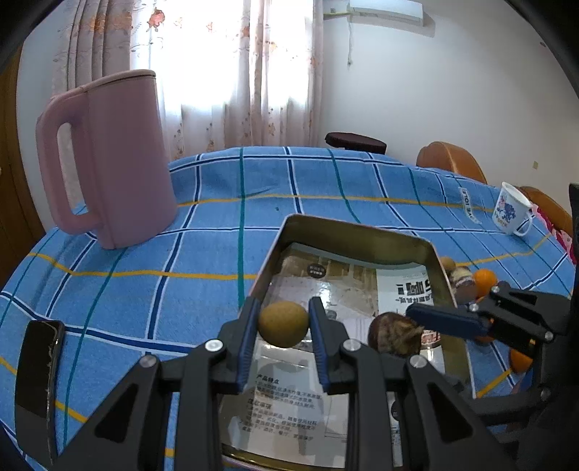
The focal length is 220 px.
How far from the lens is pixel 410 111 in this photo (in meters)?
1.748

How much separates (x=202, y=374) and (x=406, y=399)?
69 mm

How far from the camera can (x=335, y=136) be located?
6.052 feet

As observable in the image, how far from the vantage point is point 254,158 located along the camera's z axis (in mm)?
339

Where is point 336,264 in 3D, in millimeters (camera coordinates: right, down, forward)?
(53, 17, 219)

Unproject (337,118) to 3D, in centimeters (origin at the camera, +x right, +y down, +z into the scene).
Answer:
(61.3, -146.0, 214.5)

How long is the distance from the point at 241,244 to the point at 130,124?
19.4cm

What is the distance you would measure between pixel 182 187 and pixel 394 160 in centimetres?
39.1

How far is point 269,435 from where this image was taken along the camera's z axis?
0.096m

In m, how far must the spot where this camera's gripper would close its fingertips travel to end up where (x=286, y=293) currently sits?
0.059

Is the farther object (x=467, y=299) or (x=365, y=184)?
(x=365, y=184)

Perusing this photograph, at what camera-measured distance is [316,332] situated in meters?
0.090

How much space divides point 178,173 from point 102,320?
27.5 centimetres

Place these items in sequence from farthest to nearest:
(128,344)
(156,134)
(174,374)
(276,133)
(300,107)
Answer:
(300,107) > (276,133) > (156,134) > (128,344) > (174,374)

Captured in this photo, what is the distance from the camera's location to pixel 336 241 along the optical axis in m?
0.218

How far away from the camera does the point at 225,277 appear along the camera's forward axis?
200 millimetres

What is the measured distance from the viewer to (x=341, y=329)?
90mm

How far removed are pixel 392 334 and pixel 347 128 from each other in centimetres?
257.3

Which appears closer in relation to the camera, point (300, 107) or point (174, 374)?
point (174, 374)

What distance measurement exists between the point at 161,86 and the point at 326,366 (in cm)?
104.0

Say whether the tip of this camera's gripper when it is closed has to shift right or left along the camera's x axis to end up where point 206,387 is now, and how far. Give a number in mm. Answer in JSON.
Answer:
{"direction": "left", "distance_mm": 23}

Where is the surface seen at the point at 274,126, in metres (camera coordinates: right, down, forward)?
(-0.065, -0.932, 1.527)

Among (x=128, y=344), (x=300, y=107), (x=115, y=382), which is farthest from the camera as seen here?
(x=300, y=107)

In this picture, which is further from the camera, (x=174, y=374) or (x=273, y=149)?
(x=273, y=149)

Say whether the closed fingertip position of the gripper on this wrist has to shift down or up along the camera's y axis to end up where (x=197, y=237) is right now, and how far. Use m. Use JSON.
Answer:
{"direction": "up", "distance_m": 0.048}

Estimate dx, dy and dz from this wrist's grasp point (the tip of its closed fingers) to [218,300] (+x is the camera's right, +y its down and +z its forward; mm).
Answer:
(-55, 10, 47)

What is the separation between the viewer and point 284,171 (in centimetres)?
33.9
